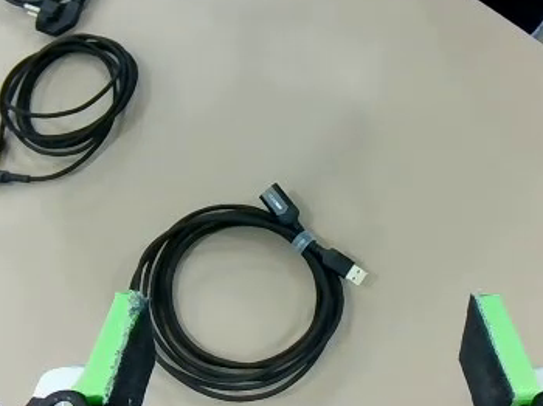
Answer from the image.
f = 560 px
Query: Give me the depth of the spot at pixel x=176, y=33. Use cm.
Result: 53.1 cm
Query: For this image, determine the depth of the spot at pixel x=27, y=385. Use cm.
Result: 42.1 cm
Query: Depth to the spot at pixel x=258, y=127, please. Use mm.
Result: 484 mm
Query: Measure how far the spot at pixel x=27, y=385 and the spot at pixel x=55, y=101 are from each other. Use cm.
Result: 26.8 cm
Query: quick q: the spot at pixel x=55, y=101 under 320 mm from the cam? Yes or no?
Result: no
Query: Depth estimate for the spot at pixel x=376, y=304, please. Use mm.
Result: 420 mm
